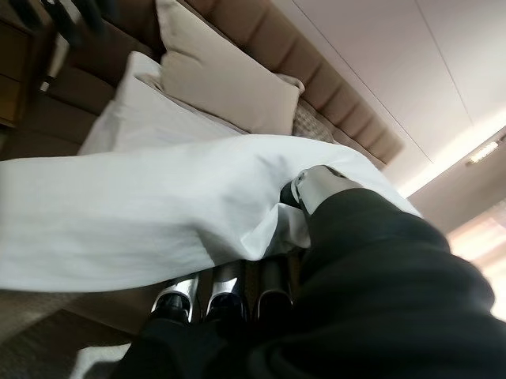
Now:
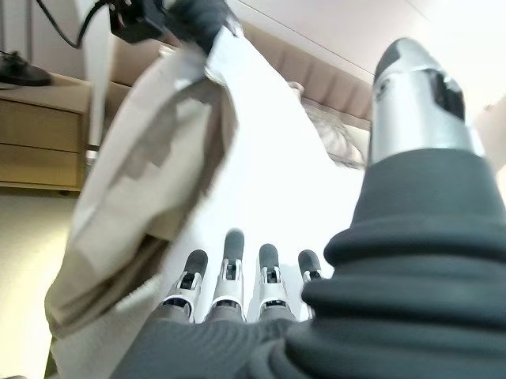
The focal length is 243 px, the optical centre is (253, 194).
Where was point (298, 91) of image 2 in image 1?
[298, 90]
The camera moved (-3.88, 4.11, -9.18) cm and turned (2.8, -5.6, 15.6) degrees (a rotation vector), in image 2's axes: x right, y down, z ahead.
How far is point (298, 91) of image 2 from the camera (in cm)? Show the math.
Same point in image 1: (298, 90)
Lens distortion: small
Corrected for the turn = (298, 90) rotated by (-2.8, 5.6, -15.6) degrees = (293, 91)
Shift in x = 293 − 298 = -5 px, too small to triangulate
Depth by eye ≈ 124.9 cm
